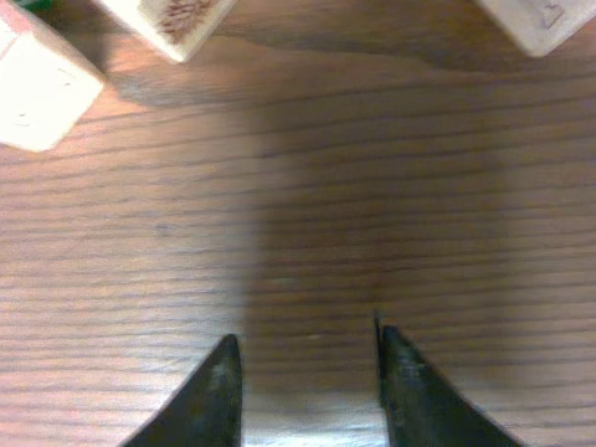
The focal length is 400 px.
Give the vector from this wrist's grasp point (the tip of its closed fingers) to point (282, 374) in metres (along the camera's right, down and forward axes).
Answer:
(-0.005, 0.007, 0.017)

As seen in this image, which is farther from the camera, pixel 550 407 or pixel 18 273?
pixel 18 273

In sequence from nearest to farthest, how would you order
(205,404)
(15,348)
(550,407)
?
(205,404), (550,407), (15,348)

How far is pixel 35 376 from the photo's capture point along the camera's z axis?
0.399 feet

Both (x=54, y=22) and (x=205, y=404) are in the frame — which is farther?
(x=54, y=22)

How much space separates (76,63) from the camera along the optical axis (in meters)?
0.110

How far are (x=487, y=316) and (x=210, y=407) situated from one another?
76 millimetres

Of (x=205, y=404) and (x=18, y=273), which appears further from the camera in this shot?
(x=18, y=273)

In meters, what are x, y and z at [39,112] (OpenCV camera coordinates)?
(-0.071, -0.031, 0.110)

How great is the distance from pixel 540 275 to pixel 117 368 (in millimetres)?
121

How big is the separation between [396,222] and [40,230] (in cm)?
10.7

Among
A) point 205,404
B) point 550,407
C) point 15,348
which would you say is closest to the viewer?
point 205,404

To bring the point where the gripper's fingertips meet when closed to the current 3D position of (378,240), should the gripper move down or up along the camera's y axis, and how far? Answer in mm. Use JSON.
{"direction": "up", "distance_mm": 30}

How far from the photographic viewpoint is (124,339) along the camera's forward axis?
0.118 m

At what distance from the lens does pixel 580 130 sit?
4.13 inches

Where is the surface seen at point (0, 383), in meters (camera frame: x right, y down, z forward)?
(-0.091, 0.049, 0.123)

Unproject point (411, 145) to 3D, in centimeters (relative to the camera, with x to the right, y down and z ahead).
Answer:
(3.1, -2.1, 11.1)

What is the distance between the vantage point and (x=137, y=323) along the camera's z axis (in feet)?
0.388

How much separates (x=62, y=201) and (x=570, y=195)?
5.71 inches

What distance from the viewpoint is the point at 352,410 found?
10.9cm

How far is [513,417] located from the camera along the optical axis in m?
0.103

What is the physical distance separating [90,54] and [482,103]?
118mm

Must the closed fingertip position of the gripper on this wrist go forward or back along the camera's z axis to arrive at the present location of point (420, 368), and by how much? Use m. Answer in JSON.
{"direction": "back", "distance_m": 0.022}

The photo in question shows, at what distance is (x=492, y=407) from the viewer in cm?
10.4

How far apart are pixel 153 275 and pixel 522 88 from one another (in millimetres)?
116

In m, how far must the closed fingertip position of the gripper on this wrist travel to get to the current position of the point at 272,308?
0.023

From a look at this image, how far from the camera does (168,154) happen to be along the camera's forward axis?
0.120m
